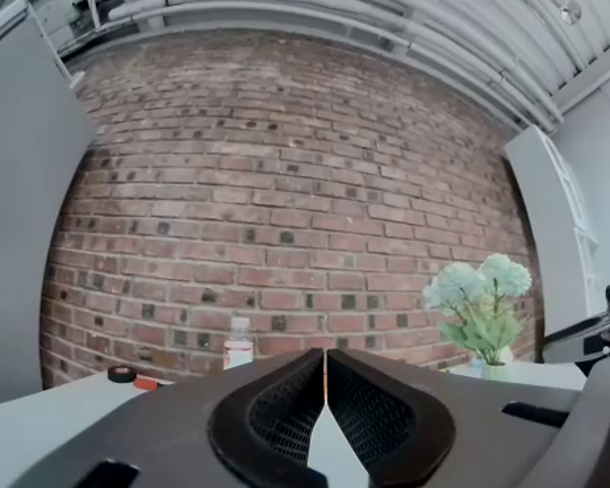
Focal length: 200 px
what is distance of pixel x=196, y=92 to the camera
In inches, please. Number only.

26.1

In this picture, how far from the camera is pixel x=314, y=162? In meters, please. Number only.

0.638

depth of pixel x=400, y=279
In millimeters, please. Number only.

572

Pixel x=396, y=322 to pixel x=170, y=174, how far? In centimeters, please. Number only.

83.3

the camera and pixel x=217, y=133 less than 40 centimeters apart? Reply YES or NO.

NO

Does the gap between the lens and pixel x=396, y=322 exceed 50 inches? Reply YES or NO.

NO

